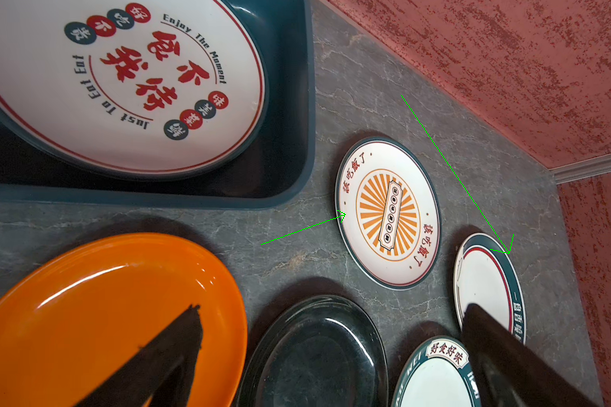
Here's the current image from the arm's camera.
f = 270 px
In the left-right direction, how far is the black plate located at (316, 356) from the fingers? 0.5in left
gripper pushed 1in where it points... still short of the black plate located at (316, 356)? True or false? True
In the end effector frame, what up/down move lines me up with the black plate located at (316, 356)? 6.6in down
